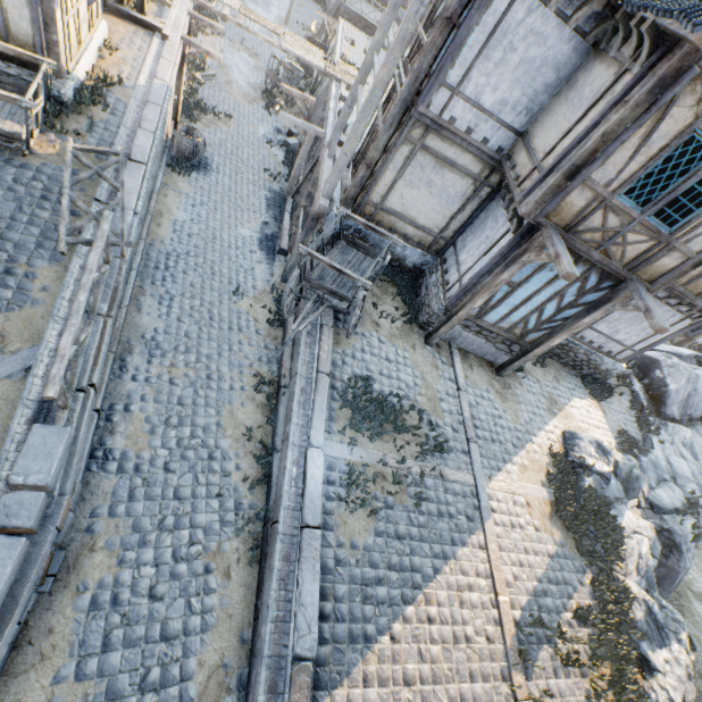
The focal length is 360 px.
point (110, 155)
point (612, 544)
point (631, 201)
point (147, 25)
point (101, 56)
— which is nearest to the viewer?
point (631, 201)

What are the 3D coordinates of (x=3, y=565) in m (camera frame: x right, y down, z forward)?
(-3.74, 2.30, 3.86)

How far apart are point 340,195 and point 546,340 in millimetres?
6890

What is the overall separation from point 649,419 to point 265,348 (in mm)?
13957

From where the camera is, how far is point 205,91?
18.1 meters

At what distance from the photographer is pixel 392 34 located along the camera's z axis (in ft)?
96.1

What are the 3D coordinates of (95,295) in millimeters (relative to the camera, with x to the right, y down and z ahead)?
(-4246, -916, 5992)

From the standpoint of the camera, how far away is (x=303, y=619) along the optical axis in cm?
525

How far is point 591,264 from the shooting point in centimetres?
829

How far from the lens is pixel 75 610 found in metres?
4.93

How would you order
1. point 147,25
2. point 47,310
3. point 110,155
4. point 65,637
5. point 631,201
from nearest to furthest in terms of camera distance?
point 65,637, point 47,310, point 631,201, point 110,155, point 147,25

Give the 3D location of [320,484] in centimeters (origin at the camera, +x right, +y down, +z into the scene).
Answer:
(-54, 237, 645)

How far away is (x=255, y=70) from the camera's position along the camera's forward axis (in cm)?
2191

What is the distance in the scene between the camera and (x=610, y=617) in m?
7.89

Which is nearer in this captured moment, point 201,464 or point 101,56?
point 201,464

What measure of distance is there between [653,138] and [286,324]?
338 inches

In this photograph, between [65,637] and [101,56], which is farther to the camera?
[101,56]

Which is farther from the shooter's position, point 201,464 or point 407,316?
point 407,316

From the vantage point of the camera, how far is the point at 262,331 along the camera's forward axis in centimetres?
1023

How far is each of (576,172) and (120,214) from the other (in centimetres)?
883

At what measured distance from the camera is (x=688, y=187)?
6.66 metres

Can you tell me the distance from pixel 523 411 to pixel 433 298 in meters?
4.23

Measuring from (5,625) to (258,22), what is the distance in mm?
21976
